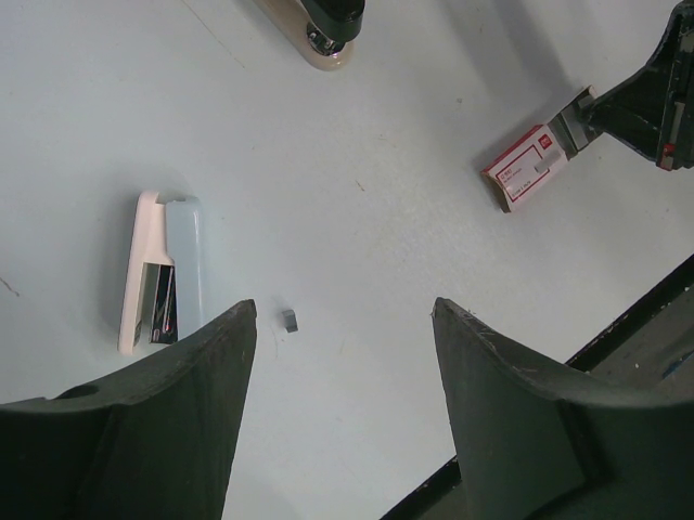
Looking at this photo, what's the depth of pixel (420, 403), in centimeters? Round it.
Looks like 35 centimeters.
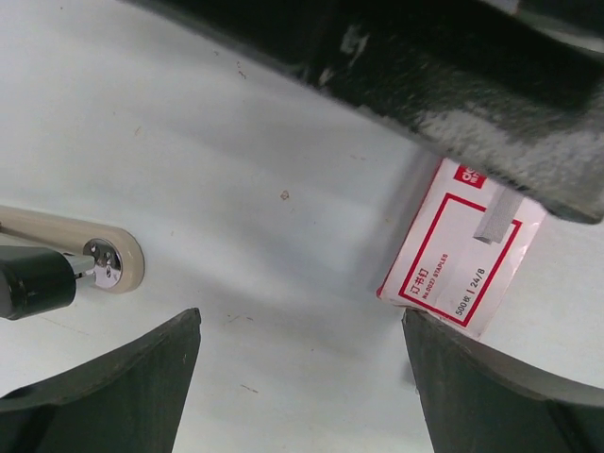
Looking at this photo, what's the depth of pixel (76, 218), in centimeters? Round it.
Looks like 21 centimeters.
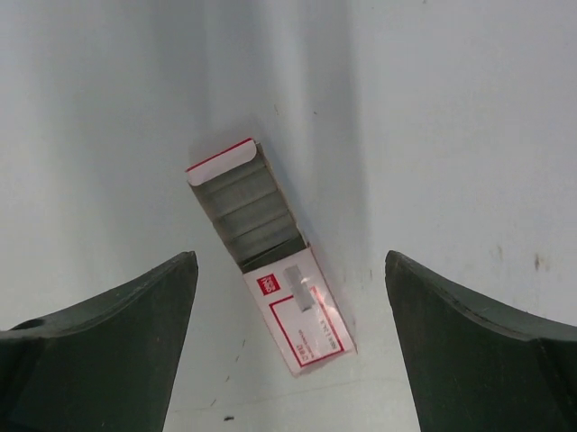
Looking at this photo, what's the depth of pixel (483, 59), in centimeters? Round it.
Looks like 17 centimeters.
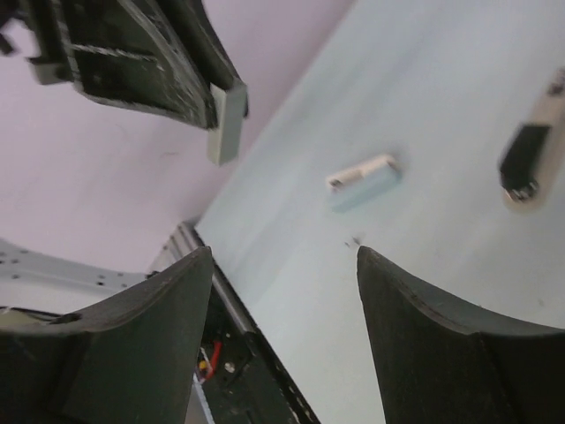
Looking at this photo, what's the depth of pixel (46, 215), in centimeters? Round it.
Looks like 65 centimeters.
